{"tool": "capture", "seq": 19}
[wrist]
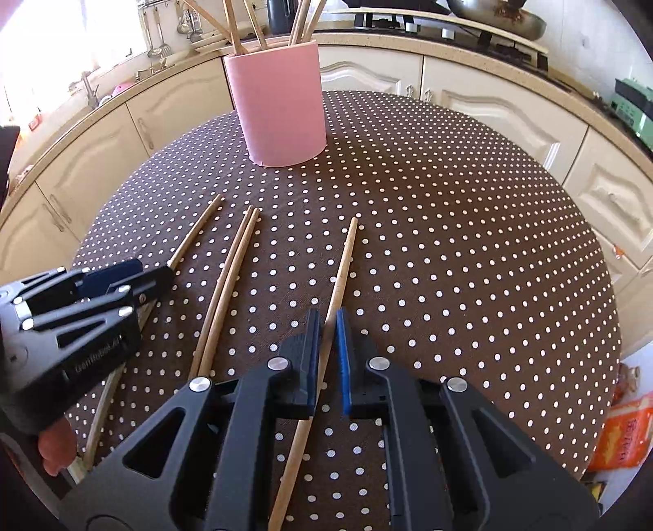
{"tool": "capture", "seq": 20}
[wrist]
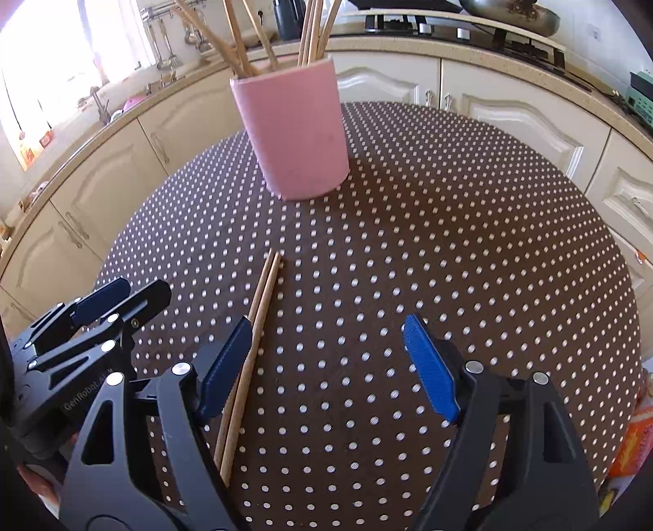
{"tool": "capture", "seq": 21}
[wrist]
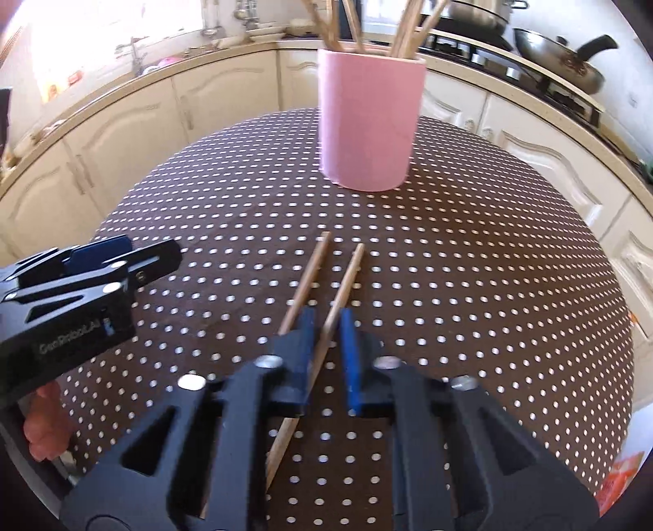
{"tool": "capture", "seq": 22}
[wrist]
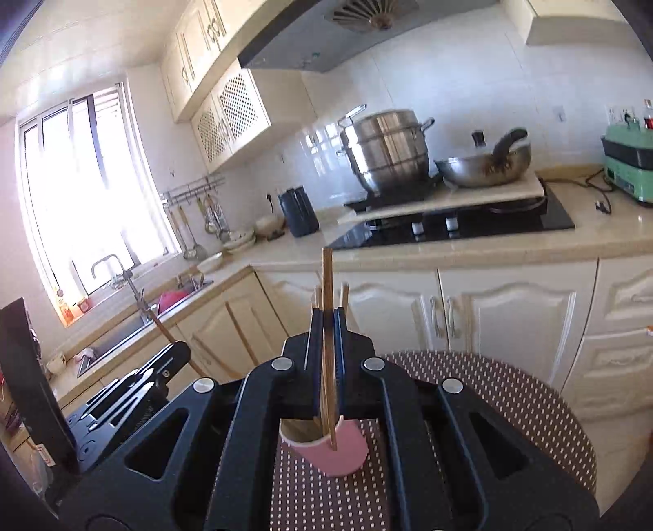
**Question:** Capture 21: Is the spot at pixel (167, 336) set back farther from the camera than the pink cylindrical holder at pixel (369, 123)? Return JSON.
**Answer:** {"estimate": false}

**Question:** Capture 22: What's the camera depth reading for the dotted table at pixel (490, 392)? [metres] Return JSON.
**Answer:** {"estimate_m": 0.267}

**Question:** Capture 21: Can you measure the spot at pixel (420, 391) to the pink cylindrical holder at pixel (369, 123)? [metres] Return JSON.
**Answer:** {"estimate_m": 0.158}

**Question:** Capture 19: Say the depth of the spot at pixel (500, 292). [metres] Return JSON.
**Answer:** {"estimate_m": 0.132}

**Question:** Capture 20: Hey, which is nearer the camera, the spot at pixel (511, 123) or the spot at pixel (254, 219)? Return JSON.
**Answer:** {"estimate": "spot at pixel (254, 219)"}

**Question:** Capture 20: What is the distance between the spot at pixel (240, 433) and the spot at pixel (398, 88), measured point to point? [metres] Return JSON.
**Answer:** {"estimate_m": 0.686}

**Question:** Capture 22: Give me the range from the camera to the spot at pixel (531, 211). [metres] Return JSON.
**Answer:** {"estimate_m": 0.510}

